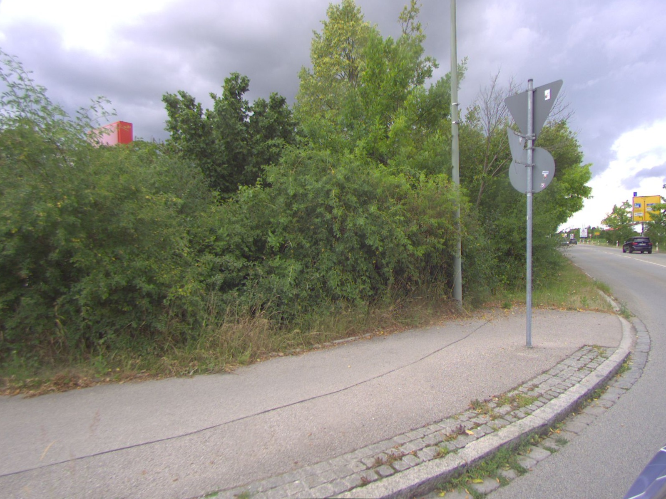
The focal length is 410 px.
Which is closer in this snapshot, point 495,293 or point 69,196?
point 69,196

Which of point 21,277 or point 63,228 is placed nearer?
point 63,228

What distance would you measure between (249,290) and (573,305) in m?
6.95

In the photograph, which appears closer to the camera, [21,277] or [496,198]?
[21,277]

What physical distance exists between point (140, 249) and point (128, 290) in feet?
1.68

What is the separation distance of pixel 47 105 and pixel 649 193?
2890 inches

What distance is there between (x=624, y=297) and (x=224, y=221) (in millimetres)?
9810

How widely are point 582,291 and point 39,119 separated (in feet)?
39.8

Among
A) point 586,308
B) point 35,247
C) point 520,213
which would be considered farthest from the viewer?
point 520,213

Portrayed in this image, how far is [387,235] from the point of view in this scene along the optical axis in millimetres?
6124

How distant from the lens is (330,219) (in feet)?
20.4

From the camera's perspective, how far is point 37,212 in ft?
12.4

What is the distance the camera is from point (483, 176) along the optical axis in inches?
463

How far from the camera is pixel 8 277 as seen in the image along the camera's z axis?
4.44m

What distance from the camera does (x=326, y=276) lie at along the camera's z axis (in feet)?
20.1

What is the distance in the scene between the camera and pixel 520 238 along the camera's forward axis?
1051 cm

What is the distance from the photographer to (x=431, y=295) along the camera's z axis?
8.06m

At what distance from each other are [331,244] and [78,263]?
330 cm

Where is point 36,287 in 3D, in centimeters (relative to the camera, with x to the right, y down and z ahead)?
(-318, 40, 451)

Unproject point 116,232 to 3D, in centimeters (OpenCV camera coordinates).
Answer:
(-225, -17, 435)

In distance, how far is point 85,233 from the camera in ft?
14.6

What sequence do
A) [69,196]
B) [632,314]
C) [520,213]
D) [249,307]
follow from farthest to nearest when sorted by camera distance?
[520,213] > [632,314] > [249,307] > [69,196]

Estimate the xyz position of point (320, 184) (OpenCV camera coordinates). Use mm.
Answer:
(-189, -967, 6306)
